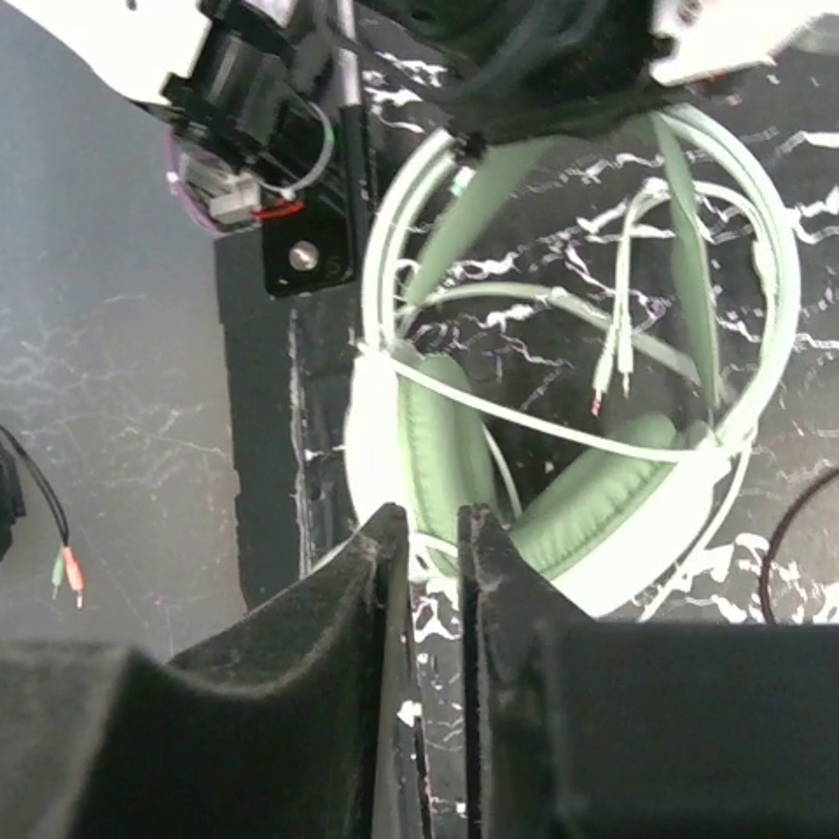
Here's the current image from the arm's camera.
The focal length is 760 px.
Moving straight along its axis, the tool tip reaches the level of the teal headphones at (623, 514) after 8.1 cm.
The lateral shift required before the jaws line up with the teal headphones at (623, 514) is 7.0 cm right.
